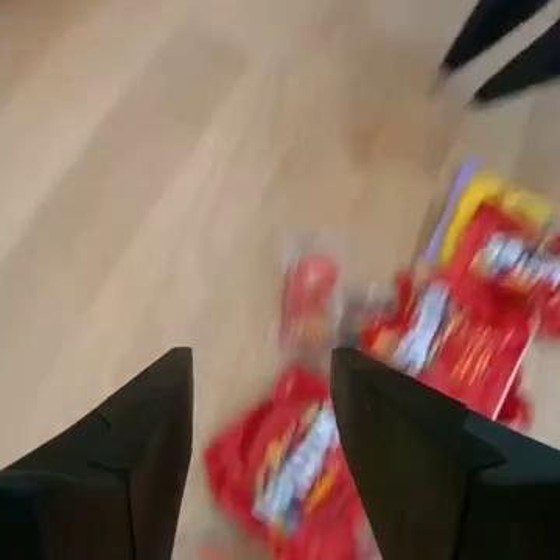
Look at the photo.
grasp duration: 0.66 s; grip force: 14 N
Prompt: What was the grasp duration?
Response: 0.66 s

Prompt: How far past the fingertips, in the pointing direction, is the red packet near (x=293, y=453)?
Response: 7.9 cm.

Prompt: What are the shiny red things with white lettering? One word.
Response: Packets

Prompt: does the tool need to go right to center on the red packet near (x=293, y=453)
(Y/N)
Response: Y.

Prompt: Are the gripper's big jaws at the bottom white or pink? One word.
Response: Black

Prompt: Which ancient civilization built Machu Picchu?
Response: The Inca

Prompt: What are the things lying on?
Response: A light wooden surface

